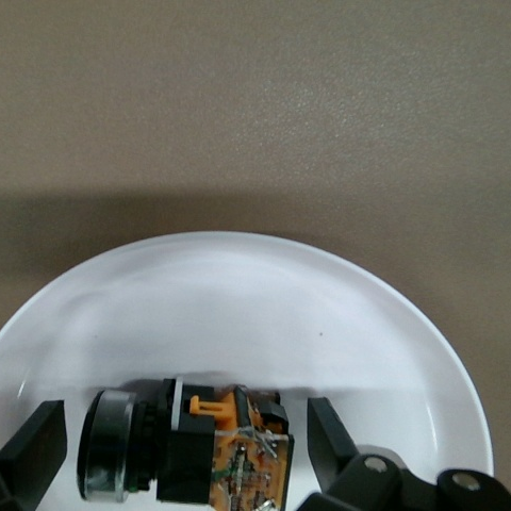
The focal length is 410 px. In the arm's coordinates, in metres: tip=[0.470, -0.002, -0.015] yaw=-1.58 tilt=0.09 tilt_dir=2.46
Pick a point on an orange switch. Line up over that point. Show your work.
Orange switch: pixel (191, 452)
Going straight down, the gripper lands at: (186, 407)
Gap right in the picture ~ 0.006 m
Gap up in the picture ~ 0.005 m (as if seen from straight overhead; perspective puts the point's pixel below the landing spot)
Picture right, in the arm's axes = (cos(yaw), sin(yaw)) = (cos(-1.58), sin(-1.58)) = (-0.009, -1.000)
Picture up, in the arm's axes = (-sin(yaw), cos(yaw)) = (1.000, -0.009)
Move = gap right * picture right + gap up * picture up = 0.006 * (-0.009, -1.000) + 0.005 * (1.000, -0.009) = (0.005, -0.006) m
Goal = tip + move = (0.470, -0.002) + (0.005, -0.006) = (0.475, -0.008) m
Length of the move = sqrt(0.005**2 + (-0.006)**2) = 0.008 m
Lined up before the move (within 0.02 m)? 0.008 < 0.02, so yes
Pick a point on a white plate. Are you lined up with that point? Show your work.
White plate: pixel (221, 309)
Going straight down, the gripper lands at: (186, 407)
Gap right in the picture ~ 0.015 m
Gap up in the picture ~ 0.043 m
Picture right, in the arm's axes = (cos(yaw), sin(yaw)) = (cos(-1.58), sin(-1.58)) = (-0.009, -1.000)
Picture up, in the arm's axes = (-sin(yaw), cos(yaw)) = (1.000, -0.009)
Move = gap right * picture right + gap up * picture up = 0.015 * (-0.009, -1.000) + 0.043 * (1.000, -0.009) = (0.043, -0.015) m
Goal = tip + move = (0.470, -0.002) + (0.043, -0.015) = (0.513, -0.017) m
Length of the move = sqrt(0.043**2 + (-0.015)**2) = 0.046 m
Lined up (within 0.02 m)? 0.046 >= 0.02, so no
